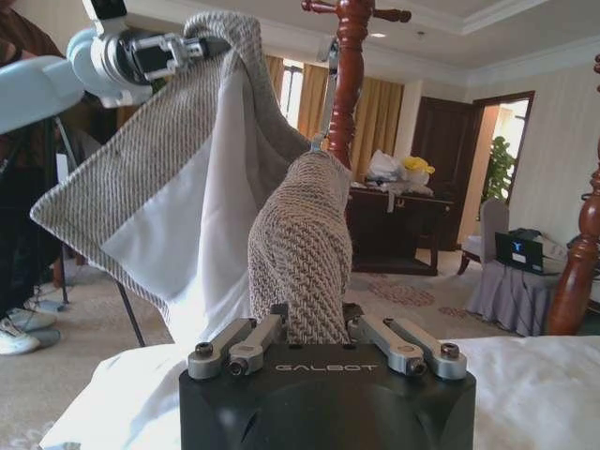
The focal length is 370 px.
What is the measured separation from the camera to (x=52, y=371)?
1.52 meters

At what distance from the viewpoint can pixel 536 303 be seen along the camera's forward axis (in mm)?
2525

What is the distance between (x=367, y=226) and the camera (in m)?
3.78

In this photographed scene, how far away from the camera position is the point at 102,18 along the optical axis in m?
0.45

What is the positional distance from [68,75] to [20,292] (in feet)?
5.25

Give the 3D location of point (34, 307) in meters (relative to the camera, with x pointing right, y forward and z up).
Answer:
(-1.421, 1.974, -0.437)

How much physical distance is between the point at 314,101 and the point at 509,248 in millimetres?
3464

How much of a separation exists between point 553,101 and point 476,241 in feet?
5.70

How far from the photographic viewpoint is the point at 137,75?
1.495 ft

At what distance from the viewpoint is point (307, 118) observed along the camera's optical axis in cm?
527.9

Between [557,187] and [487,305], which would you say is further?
[557,187]

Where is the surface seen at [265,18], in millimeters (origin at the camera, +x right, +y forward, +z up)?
(-340, 4131, 2377)

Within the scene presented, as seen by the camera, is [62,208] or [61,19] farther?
[61,19]

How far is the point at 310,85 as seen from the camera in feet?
17.07

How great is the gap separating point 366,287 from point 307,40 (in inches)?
121.48

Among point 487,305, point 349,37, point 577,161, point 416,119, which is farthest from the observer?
point 416,119

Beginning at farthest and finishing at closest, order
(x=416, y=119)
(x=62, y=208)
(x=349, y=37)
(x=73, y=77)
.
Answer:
(x=416, y=119) → (x=349, y=37) → (x=73, y=77) → (x=62, y=208)

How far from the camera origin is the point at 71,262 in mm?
2791

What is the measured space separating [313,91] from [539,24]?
2734 mm

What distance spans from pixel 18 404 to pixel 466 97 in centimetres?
560.2

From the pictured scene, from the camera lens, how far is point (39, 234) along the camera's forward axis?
1.61 meters

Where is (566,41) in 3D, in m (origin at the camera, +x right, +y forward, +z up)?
(2.726, 3.662, 1.874)

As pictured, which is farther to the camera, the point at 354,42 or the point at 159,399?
the point at 354,42
